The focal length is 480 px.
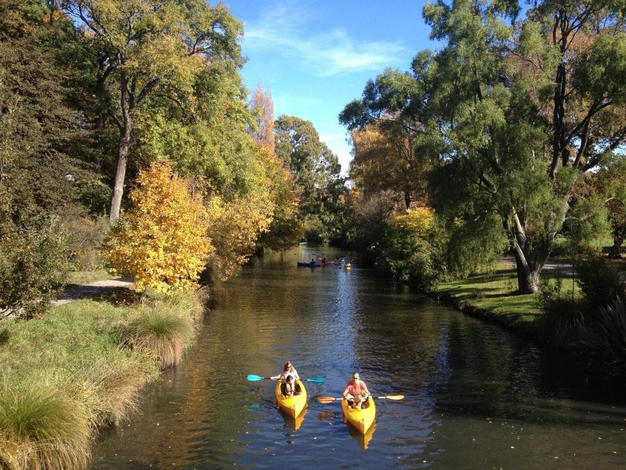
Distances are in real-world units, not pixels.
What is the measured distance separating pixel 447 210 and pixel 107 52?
21.2 m

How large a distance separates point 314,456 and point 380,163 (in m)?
38.9

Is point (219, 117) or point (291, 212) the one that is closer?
point (219, 117)

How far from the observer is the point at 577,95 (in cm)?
2259

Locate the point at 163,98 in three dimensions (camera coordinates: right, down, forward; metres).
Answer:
(-9.64, -8.77, 30.98)

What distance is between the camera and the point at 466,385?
1417 centimetres

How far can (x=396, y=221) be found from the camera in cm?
4103

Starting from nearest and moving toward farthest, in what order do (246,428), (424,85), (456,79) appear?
(246,428) → (456,79) → (424,85)

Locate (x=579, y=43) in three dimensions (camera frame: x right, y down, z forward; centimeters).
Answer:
(1525, -1095, 2752)

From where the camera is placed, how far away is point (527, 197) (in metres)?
21.7

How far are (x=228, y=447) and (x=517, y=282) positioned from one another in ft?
73.7

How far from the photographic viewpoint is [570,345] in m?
16.5

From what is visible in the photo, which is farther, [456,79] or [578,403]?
[456,79]

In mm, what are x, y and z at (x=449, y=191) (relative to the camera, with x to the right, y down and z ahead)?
(6815, -2154, 23984)

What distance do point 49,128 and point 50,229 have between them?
18.1 meters

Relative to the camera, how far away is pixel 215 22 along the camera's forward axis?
95.3 feet

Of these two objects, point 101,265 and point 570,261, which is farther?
point 101,265

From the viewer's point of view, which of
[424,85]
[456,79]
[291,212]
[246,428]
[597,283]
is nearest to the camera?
[246,428]

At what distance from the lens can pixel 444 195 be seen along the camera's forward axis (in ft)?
79.6

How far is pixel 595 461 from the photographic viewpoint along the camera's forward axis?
953 cm

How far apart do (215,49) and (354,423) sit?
25555mm

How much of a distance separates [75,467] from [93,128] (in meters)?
28.2

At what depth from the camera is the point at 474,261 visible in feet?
82.5
